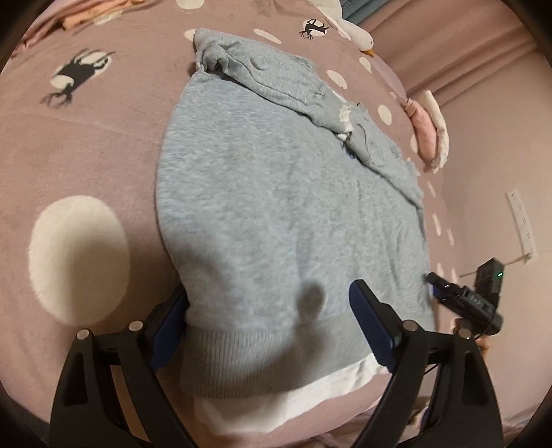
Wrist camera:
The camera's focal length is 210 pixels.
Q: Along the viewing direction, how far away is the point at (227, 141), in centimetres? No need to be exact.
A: Around 15 cm.
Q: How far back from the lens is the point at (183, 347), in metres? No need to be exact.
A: Around 0.09 m.
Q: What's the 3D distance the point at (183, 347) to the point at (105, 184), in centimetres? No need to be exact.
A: Around 10 cm.
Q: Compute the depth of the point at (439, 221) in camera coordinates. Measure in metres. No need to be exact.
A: Around 0.53 m.
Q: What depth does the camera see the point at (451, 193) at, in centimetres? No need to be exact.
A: Around 87 cm.
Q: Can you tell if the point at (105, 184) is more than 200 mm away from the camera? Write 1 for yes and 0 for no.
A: 0
